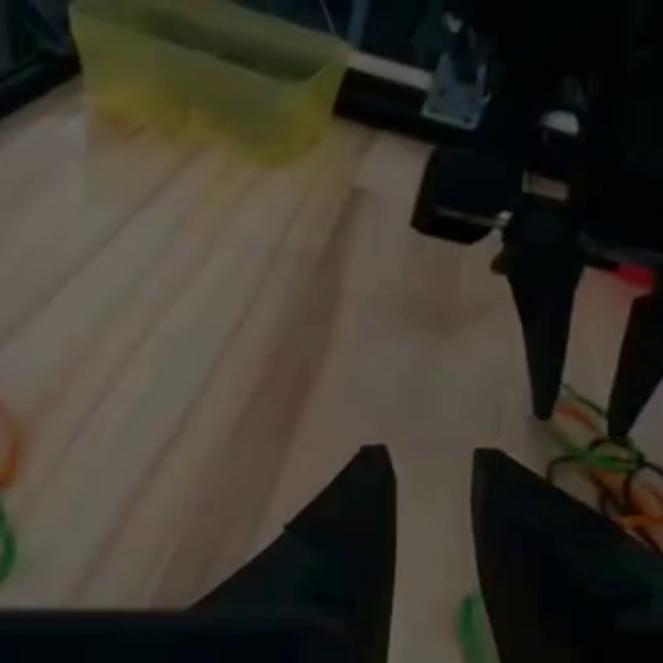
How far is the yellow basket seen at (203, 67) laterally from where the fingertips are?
Best guess: 135 mm to the left.
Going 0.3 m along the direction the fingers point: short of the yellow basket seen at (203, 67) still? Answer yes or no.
Yes
